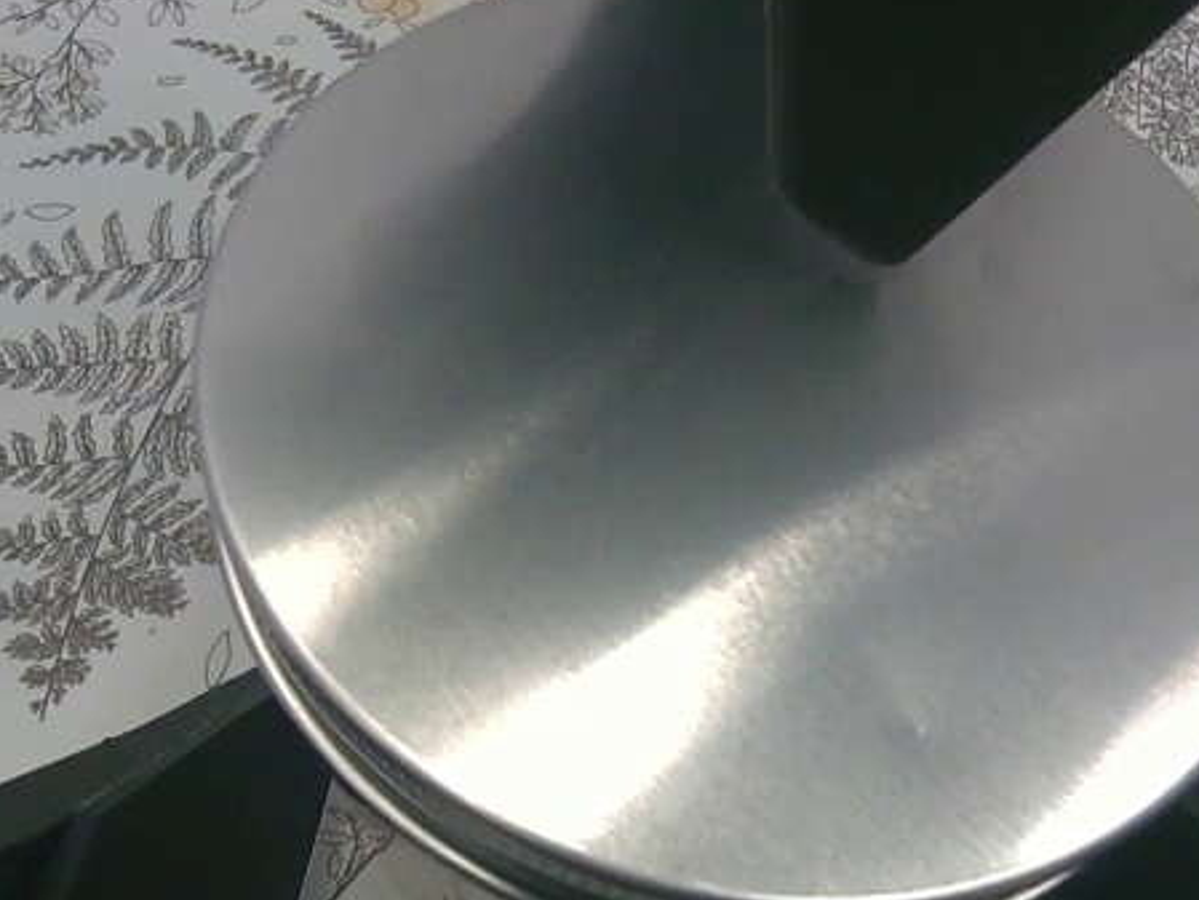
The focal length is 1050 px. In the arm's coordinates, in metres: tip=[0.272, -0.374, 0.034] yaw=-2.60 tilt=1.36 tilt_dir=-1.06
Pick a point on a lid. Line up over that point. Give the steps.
Lid: at (730, 460)
Going straight down, the gripper lands at: (647, 675)
Gap right in the image ≈ -0.006 m (measured in the arm's xy plane; from this camera angle, the point appears right of the landing spot)
Gap up in the image ≈ -0.015 m (measured in the arm's xy plane; from this camera angle, the point appears above the landing spot)
Image right, in the arm's axes = (cos(yaw), sin(yaw)) = (cos(-2.60), sin(-2.60)) = (-0.857, -0.516)
Image up, in the arm's axes = (-sin(yaw), cos(yaw)) = (0.516, -0.857)
Move = gap right · image right + gap up · image up = -0.006 · (-0.857, -0.516) + (-0.015) · (0.516, -0.857) = (-0.003, 0.016) m
Goal = tip + move = (0.272, -0.374) + (-0.003, 0.016) = (0.269, -0.358) m
Length of the move = √((-0.003)² + 0.016²) = 0.016 m
Lined up already (within 0.02 m)? 0.016 < 0.02, so yes
